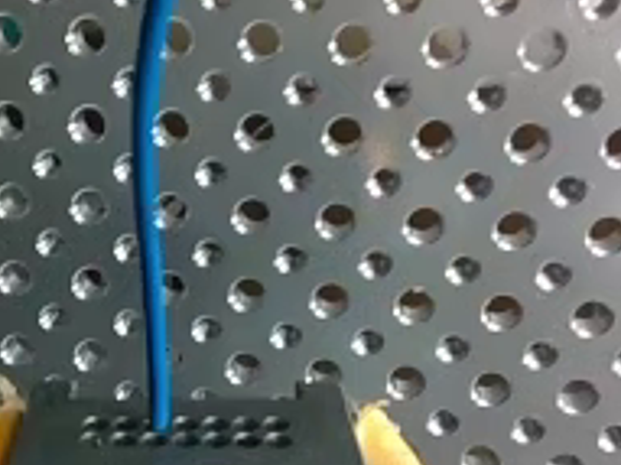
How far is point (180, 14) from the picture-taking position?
22.2 centimetres

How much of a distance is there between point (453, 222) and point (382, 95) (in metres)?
0.034

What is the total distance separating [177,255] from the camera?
0.238 m

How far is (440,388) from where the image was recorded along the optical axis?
0.246 meters

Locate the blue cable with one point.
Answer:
(147,151)

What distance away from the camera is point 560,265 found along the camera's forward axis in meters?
0.238

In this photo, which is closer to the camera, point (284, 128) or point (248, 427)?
point (248, 427)

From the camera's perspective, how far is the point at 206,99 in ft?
0.745

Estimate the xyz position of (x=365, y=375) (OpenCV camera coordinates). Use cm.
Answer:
(1.4, 3.6, 24.5)

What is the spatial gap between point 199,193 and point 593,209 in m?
0.089

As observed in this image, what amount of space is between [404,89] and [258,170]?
3.7 cm

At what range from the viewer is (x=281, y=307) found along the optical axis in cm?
24.1

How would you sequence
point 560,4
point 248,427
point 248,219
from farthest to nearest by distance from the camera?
point 248,219, point 560,4, point 248,427

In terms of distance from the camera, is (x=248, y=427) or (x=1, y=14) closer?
(x=248, y=427)

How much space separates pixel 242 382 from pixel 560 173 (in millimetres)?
90

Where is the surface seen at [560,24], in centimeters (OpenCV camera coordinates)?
(5.2, -4.3, 22.1)

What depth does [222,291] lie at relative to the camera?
0.240 metres

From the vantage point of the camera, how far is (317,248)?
236 mm
